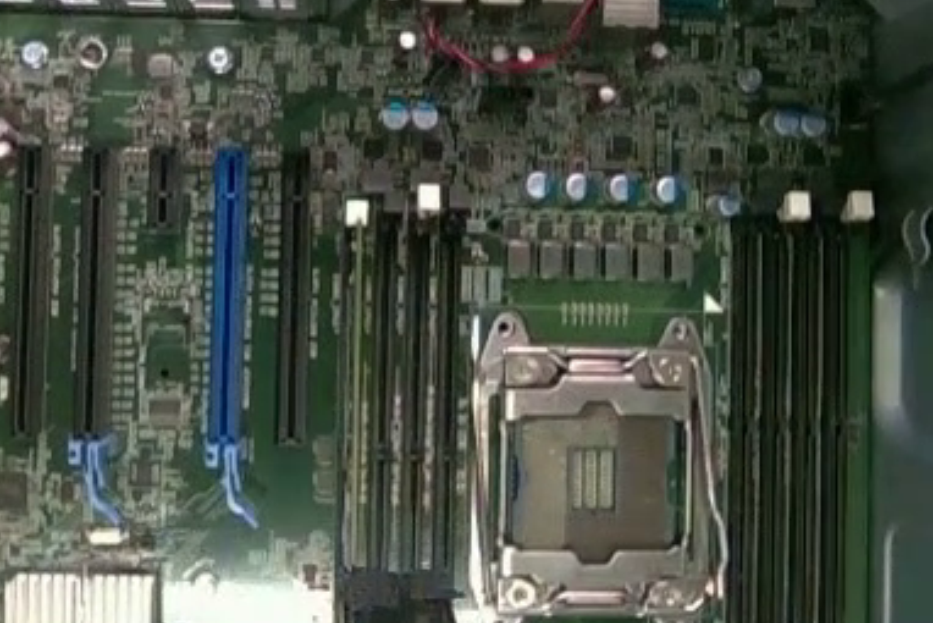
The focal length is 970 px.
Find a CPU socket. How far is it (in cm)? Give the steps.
Position in the image: (592, 455)
Edges: (598, 348), (598, 614)
Span in the image = 614 − 348 = 266 px
Actual span ≈ 8.3 cm
Distance from the camera = focal length × actual span ÷ span in the image = 970 × 8.3 ÷ 266 = 30.3 cm
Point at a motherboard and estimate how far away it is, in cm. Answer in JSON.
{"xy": [250, 316], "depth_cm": 30.3}
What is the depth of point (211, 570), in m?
0.30
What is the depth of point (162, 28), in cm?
30.6
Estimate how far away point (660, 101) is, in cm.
31.0
